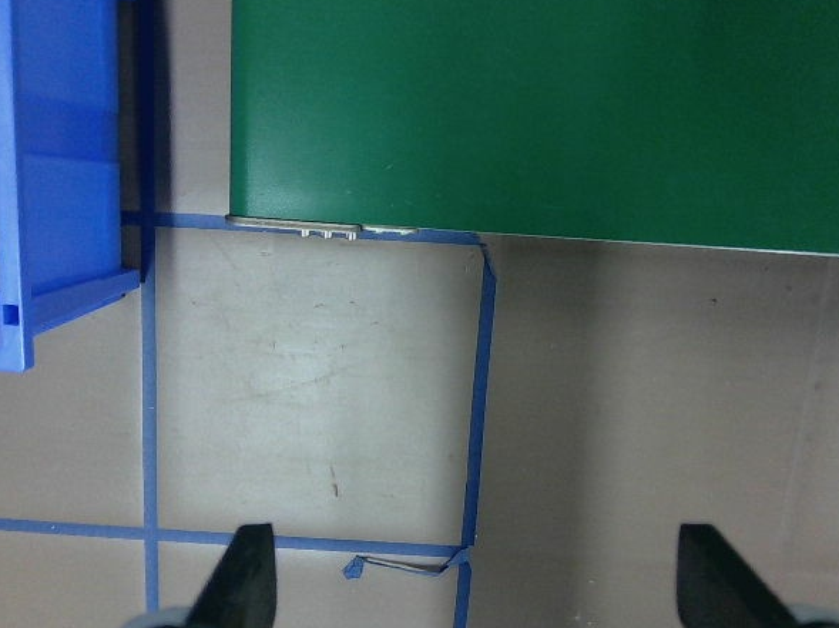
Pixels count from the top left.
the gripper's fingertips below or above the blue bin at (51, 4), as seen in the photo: Below
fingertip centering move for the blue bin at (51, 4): Left: 21.7 cm / up: 19.3 cm
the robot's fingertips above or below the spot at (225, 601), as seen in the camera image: Above
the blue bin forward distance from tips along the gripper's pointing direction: 21.3 cm
